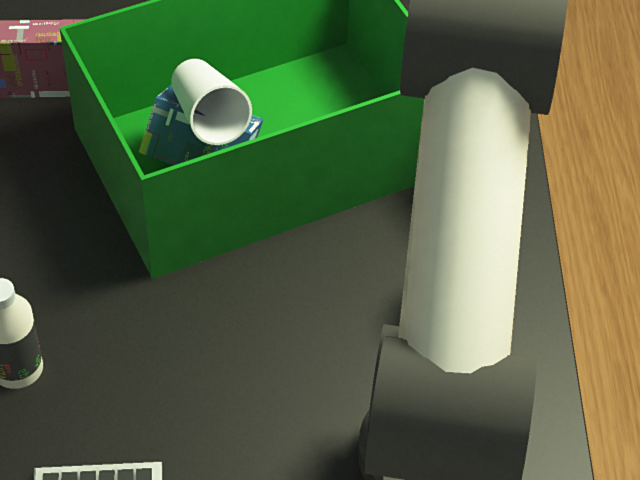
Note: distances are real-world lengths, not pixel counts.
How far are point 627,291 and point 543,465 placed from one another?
1.347 m

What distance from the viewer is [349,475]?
156.0cm

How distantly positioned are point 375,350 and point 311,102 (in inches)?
15.25

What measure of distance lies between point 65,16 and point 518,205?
1.023 m

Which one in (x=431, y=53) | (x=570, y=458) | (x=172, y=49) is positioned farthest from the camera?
(x=172, y=49)

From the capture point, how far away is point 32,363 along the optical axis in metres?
1.603

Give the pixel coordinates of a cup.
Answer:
[216, 106]

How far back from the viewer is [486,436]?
1.097 m

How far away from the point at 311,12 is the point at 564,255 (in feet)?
3.852

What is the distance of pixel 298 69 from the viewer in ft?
6.356

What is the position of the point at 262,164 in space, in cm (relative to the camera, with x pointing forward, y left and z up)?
(165.9, 6.4, 8.3)

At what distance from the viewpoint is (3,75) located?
1.868 m

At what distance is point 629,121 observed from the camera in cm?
315.2

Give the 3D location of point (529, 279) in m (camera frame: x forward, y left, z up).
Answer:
(1.729, -0.241, -0.046)

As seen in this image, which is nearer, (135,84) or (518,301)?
(518,301)

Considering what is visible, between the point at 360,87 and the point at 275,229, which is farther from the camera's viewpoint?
the point at 360,87

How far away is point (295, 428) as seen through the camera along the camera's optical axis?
159.5 centimetres

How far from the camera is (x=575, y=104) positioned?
10.436ft
